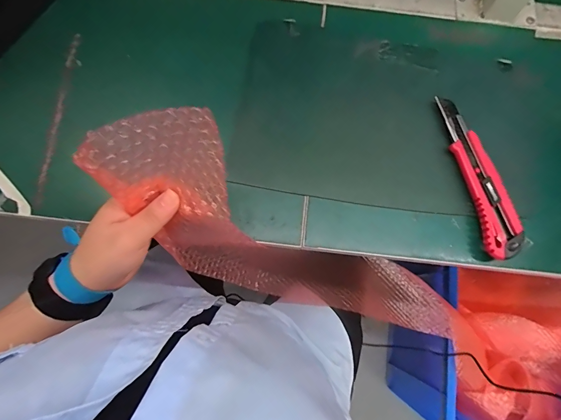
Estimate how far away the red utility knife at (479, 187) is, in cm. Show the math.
Opposite edges: (449, 99), (505, 259)
Actual span across the line of sight ≈ 18.0 cm
Span in pixels = √((505 − 449)² + (259 − 99)²) = 170 px
Focal length ≈ 340 px
Distance from the camera = focal length × actual span / span in pixels = 340 × 18.0 / 170 = 36.0 cm
